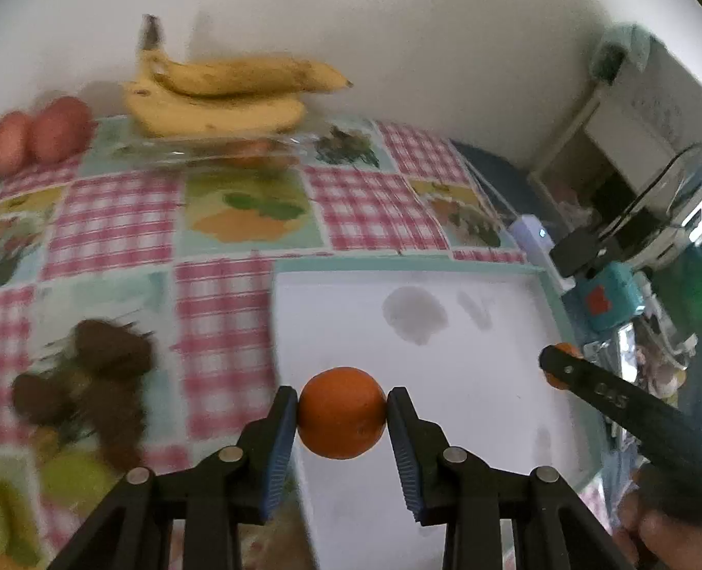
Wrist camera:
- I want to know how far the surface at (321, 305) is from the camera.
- 222 mm
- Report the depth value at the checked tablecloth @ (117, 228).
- 199 mm
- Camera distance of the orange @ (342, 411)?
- 103 mm
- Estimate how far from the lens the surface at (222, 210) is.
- 240 mm
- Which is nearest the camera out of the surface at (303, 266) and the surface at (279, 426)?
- The surface at (279, 426)
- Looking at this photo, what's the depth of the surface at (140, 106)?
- 180 mm
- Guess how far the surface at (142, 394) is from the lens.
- 155 mm
